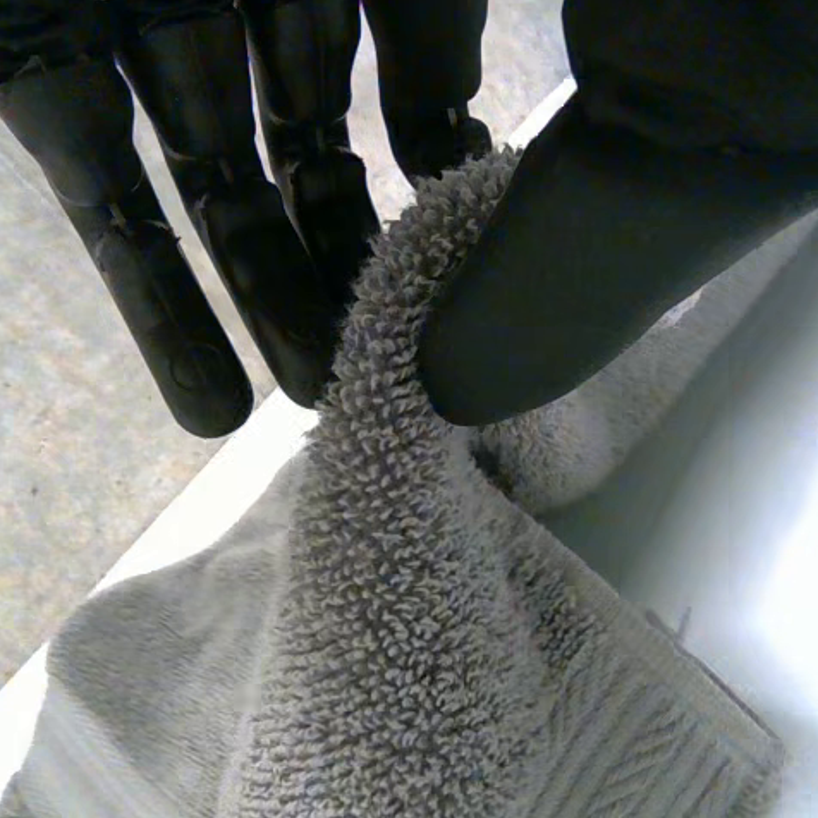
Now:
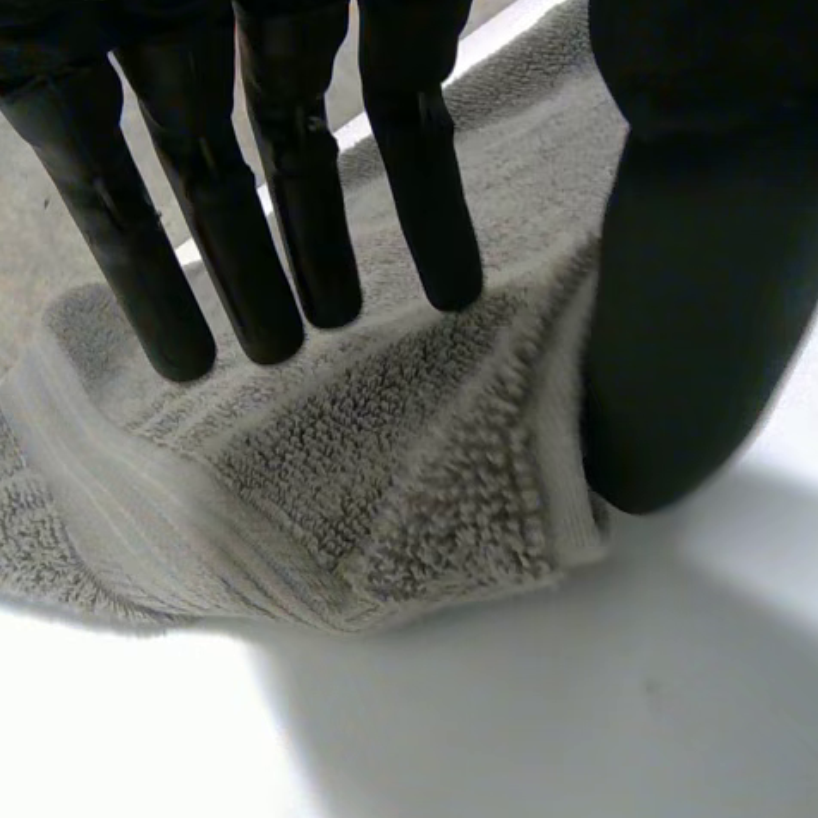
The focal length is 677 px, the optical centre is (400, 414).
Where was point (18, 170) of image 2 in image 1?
[2, 466]
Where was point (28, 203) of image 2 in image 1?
[15, 495]
